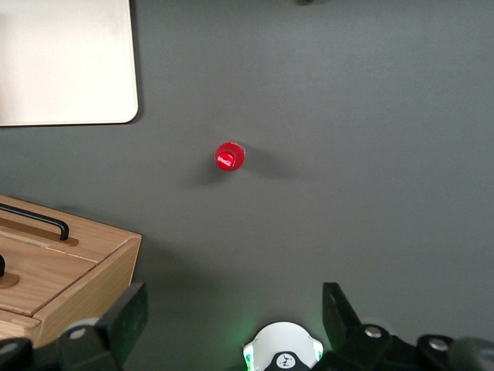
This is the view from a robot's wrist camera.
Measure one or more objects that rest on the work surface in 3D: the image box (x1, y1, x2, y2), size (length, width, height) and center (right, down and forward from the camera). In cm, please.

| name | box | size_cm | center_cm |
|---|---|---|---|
| red bottle | [215, 141, 245, 172] | [4.5, 4.4, 16.2] | [-2.8, -5.8, 54.6] |

